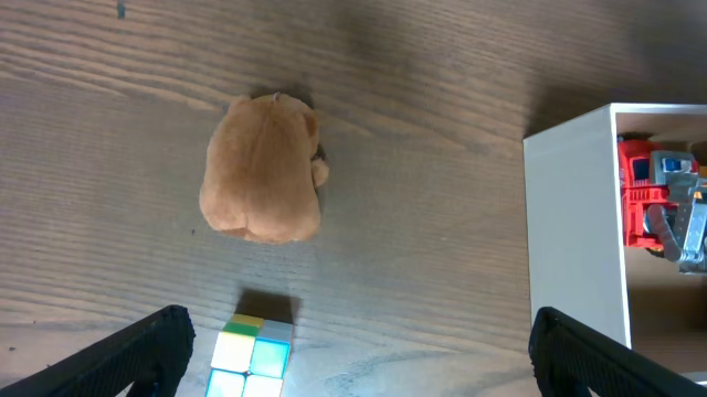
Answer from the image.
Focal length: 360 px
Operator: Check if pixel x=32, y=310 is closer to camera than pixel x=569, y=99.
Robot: Yes
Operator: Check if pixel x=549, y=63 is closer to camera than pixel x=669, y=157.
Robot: No
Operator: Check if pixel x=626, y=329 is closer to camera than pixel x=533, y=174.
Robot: Yes
